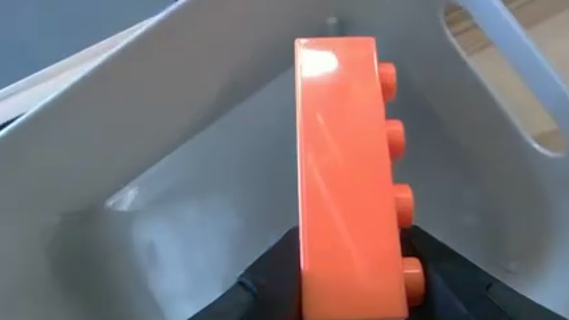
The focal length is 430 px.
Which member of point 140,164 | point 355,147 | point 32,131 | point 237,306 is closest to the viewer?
point 237,306

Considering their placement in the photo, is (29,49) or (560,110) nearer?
(560,110)

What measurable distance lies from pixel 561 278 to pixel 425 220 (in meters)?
0.059

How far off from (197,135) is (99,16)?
0.273 ft

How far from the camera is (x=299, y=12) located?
16.3 centimetres

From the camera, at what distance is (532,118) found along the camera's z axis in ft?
0.599

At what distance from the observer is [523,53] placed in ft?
0.368

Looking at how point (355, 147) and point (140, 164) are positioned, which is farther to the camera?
point (140, 164)

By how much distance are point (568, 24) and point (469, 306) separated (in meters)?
0.175

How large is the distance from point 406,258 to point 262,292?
0.036 metres

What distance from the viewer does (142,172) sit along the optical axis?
20.6 cm

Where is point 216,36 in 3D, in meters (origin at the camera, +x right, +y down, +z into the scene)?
(-0.023, -0.041, 0.147)

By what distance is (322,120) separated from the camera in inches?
3.76

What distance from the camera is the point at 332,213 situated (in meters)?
0.087

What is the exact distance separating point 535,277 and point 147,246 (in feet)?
0.573

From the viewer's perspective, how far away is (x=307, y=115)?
0.316 feet

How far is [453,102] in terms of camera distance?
0.180m

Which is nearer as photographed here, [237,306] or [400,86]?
[237,306]

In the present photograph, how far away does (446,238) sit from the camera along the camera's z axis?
0.183 m

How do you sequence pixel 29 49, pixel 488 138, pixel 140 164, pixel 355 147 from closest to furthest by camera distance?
pixel 355 147, pixel 488 138, pixel 140 164, pixel 29 49

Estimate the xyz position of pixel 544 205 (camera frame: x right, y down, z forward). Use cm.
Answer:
(10.8, 1.9, 16.8)

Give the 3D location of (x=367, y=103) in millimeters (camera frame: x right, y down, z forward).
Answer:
(19, -13, 96)

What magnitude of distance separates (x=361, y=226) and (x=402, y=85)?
4.75 inches
